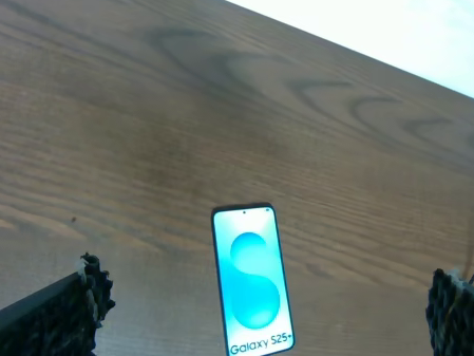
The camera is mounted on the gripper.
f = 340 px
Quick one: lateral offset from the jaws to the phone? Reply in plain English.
Centering the tool tip on the phone calls for a sideways translation of 0.022 metres to the left.

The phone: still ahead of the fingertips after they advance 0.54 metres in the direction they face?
No.

